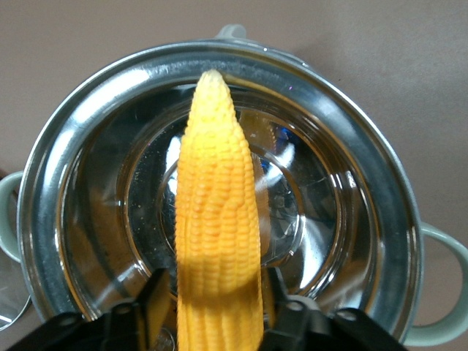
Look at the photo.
how far in front of the tool tip is the lid at x=99, y=188, along the approach

5.1 cm.

in gripper-cam coordinates, is the lid at x=99, y=188 an up move or a down move?

Up.

How far left/right must the TCP travel to sit in line with the lid at x=99, y=188?

Left: 8.9 cm.

